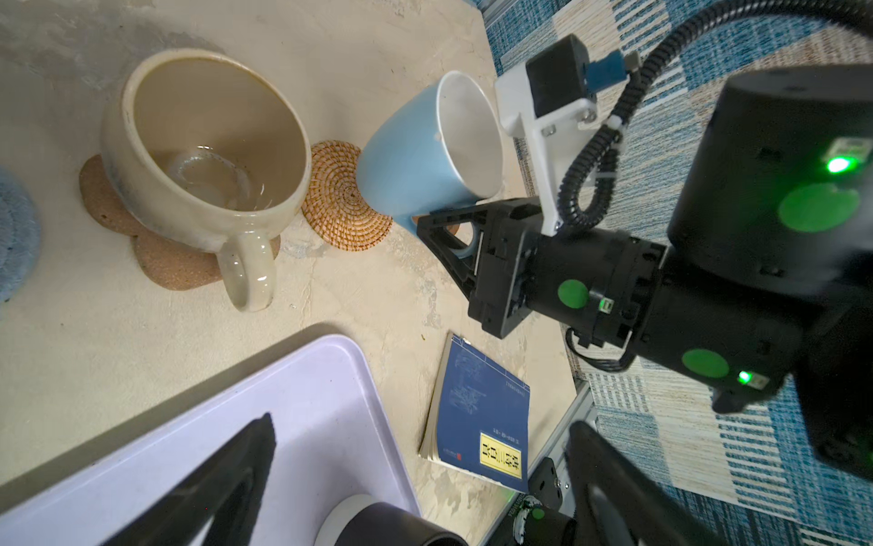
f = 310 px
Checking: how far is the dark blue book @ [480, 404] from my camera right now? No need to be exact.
15in

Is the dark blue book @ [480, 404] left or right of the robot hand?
Right

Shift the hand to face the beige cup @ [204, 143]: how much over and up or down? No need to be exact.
Left: 6in, then up: 2in

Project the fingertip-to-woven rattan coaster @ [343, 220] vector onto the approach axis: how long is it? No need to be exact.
9in

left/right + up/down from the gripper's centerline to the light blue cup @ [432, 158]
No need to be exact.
Right: 0in, then up: 2in

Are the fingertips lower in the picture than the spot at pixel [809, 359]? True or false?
True

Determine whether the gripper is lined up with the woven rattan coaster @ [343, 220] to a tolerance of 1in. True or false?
False

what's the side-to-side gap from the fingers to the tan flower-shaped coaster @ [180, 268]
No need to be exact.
Left: 6in

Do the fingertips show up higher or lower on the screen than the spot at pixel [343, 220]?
Lower

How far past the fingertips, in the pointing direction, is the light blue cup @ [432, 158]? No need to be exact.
6in

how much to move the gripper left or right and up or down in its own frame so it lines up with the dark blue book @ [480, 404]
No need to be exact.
Right: 3in, then down: 9in

